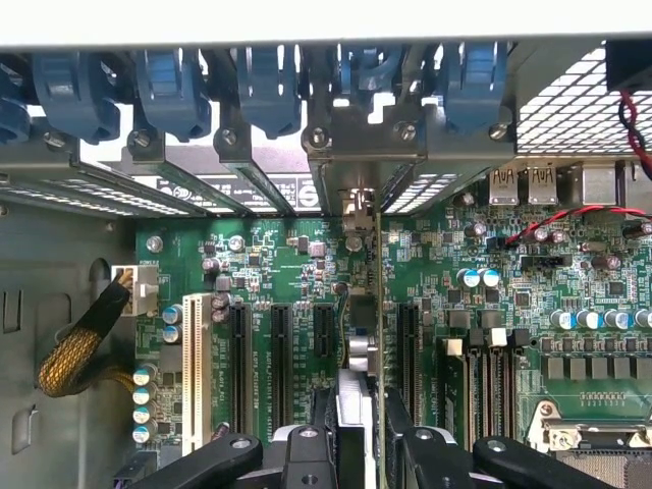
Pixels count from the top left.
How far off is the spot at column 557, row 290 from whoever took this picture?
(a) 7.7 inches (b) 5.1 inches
a
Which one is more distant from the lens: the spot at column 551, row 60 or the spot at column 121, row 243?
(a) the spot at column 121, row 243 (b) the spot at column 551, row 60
a
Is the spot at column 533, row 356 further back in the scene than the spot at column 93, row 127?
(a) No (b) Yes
b
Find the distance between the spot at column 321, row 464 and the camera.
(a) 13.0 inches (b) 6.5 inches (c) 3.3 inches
c
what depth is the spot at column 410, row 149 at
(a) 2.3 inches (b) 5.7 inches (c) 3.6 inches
c
